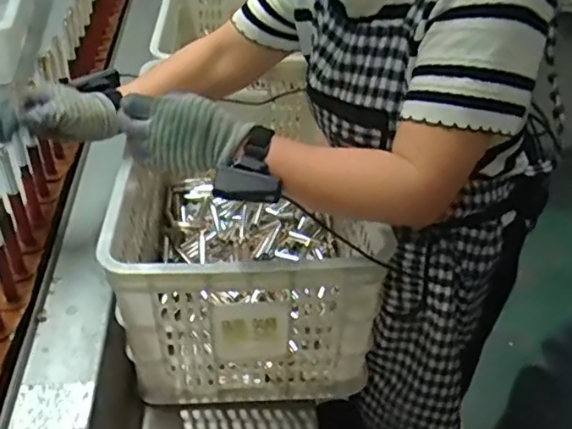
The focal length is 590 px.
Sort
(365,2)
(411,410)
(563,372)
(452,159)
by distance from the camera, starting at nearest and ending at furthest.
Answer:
(452,159) < (365,2) < (411,410) < (563,372)

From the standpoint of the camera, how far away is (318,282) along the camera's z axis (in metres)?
0.71

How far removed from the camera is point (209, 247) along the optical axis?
3.448 ft

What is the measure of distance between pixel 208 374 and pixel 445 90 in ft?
1.71

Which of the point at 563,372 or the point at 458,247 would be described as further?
the point at 563,372

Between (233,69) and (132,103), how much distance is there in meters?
0.29

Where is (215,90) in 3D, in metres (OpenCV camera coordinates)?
(-0.107, -0.189, 0.899)

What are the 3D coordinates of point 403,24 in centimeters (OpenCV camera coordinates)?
(13.0, -21.0, 66.6)

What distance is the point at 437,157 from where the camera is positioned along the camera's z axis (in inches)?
24.41

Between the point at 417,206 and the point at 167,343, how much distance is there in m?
0.36

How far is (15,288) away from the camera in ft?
2.42

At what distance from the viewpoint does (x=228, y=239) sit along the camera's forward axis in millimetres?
1068

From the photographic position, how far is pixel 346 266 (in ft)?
2.25

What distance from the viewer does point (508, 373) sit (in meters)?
1.80

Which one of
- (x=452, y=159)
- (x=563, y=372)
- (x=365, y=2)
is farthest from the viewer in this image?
(x=563, y=372)

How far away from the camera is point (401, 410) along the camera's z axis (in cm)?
95.5

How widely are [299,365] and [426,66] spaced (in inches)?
17.34

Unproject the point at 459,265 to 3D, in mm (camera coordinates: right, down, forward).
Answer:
(242, 71, 843)

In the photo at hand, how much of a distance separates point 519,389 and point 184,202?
793mm

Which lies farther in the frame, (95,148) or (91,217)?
(95,148)

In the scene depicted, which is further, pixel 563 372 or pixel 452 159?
pixel 563 372

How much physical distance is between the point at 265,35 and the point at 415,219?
0.39 m

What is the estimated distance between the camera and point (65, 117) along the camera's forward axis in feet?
2.46
